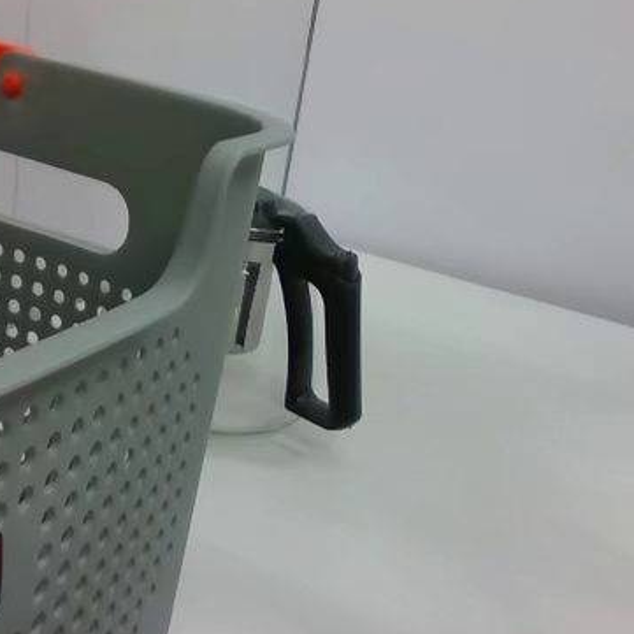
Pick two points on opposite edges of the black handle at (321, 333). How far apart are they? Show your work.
Physical size ≈ 11.5 cm
Edges: (303, 209), (336, 429)
Apparent size = √((336 - 303)² + (429 - 209)²) = 222 px
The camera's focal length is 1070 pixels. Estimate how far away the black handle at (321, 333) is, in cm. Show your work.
Distance = focal length × physical size / apparent size = 1070 × 11.5 / 222 = 55.4 cm
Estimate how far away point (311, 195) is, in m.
0.993
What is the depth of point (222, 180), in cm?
28.0
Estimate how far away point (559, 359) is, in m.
0.789
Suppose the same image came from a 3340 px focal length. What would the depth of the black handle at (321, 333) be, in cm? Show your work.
Distance = focal length × physical size / apparent size = 3340 × 11.5 / 222 = 173.0 cm
